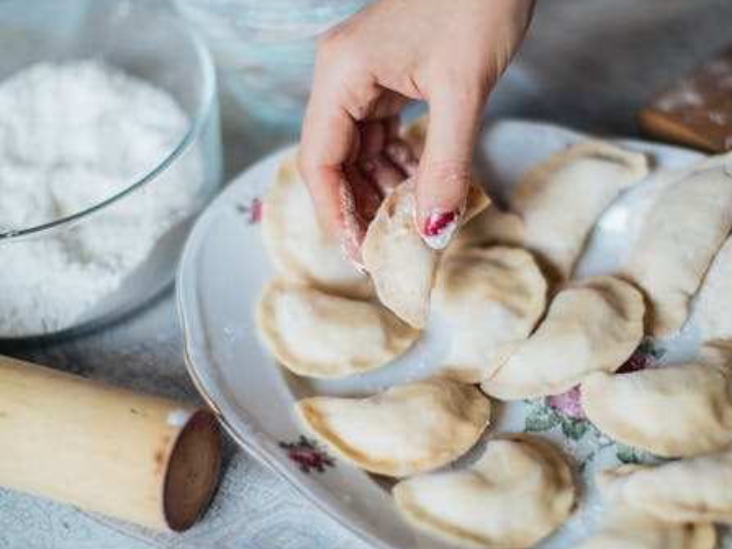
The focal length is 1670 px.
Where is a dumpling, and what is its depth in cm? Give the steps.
Location: (400, 425)
Endpoints: (310, 430), (488, 420)
Size in pixels = √((488 − 310)² + (430 − 420)²) = 178 px
Actual size ≈ 8.2 cm
Distance from the camera = focal length × actual size / size in pixels = 1670 × 8.2 / 178 = 76.9 cm
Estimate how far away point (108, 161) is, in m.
0.897
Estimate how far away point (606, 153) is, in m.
0.881
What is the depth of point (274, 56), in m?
0.906
